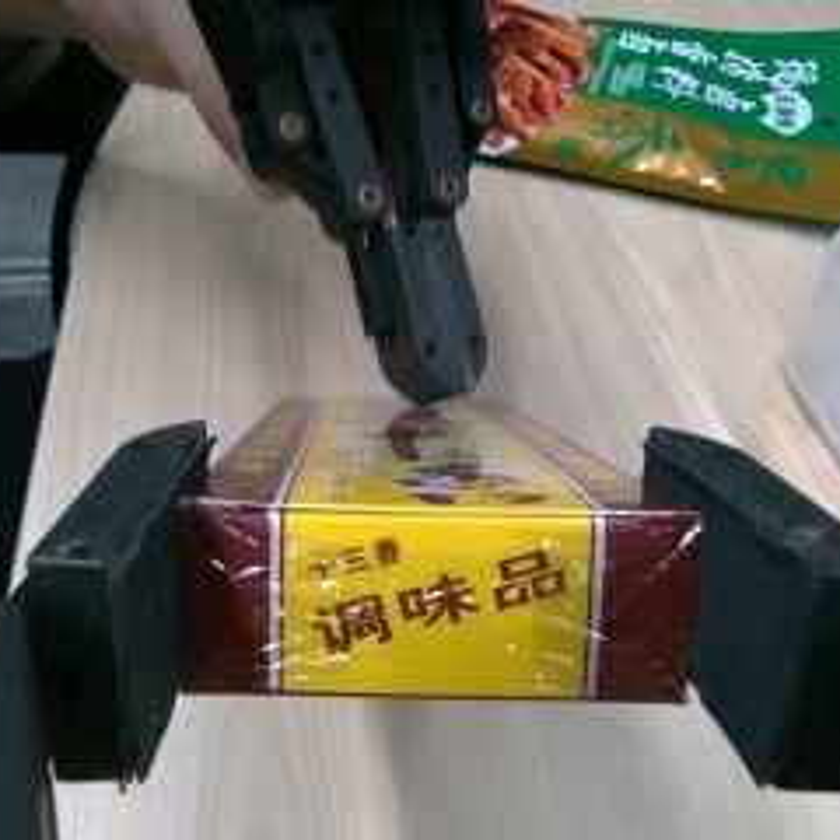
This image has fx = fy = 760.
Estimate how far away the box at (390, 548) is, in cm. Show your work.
Actual size ≈ 4.9 cm
Edge pixels: (186, 544), (697, 554)
Size in pixels = √((697 − 186)² + (554 − 544)²) = 511 px
Distance from the camera = focal length × actual size ÷ size in pixels = 760 × 4.9 ÷ 511 = 7.3 cm
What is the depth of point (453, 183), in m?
0.174
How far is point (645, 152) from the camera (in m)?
0.346
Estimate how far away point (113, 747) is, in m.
0.062
